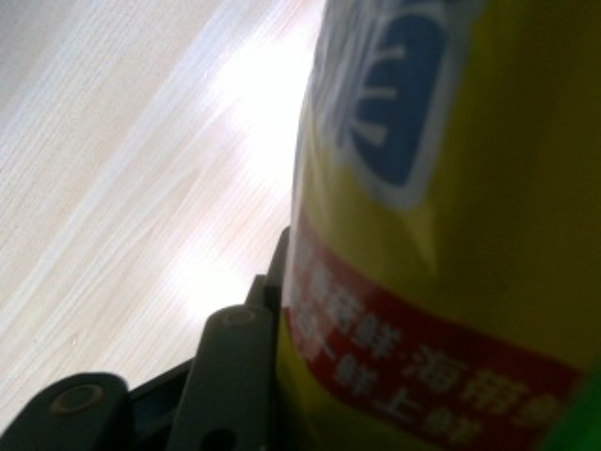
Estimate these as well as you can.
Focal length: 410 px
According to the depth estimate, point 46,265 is 24.2 cm from the camera.
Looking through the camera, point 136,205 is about 26.3 cm away.
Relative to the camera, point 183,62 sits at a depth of 21.9 cm.
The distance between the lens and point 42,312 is 26.3 cm.
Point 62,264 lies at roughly 25.0 cm from the camera.
